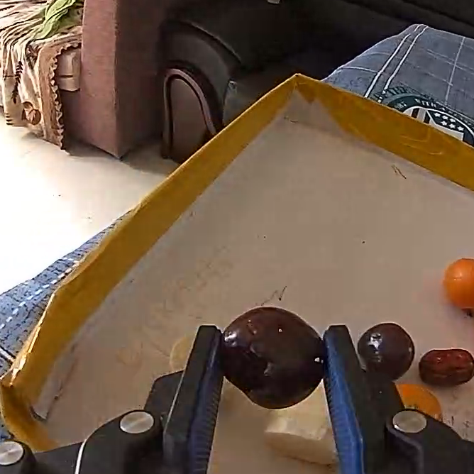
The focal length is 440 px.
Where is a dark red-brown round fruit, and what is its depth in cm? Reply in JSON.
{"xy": [273, 353], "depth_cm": 11.0}
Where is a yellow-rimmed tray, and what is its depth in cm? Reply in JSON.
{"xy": [328, 206], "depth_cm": 29.1}
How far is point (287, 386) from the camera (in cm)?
11.0
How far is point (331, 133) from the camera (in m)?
0.350
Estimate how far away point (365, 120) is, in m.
0.340
